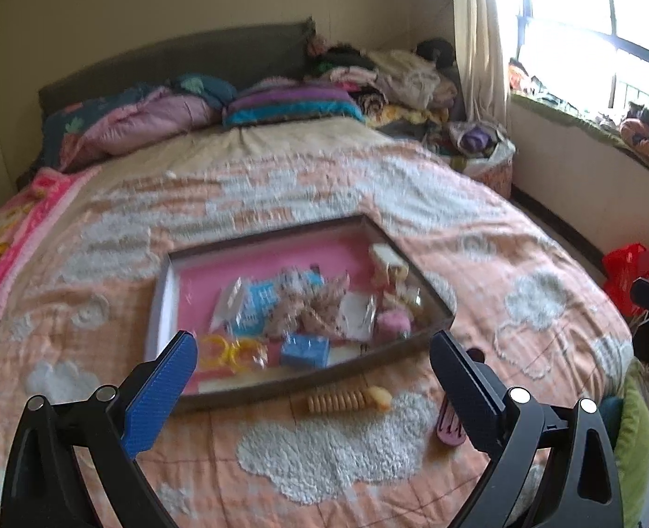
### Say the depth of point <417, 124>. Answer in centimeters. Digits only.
158.3

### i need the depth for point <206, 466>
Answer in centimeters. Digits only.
18.6

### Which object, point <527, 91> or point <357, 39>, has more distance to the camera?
point <357, 39>

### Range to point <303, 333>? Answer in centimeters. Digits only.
27.9

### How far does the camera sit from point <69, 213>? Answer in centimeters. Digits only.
57.8

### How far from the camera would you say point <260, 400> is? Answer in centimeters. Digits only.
23.9

